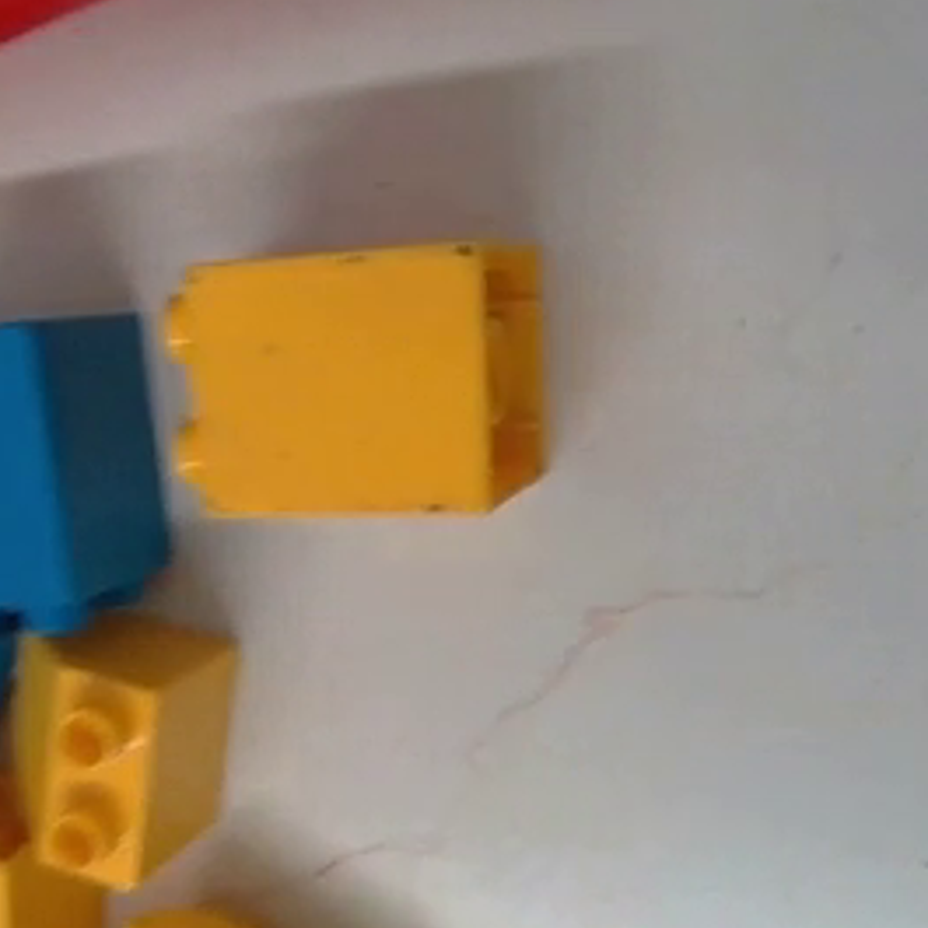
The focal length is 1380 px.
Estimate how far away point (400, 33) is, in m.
0.183
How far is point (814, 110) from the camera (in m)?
0.167
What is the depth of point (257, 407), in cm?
17.1
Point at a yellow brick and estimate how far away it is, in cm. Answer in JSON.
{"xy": [351, 376], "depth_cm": 16.5}
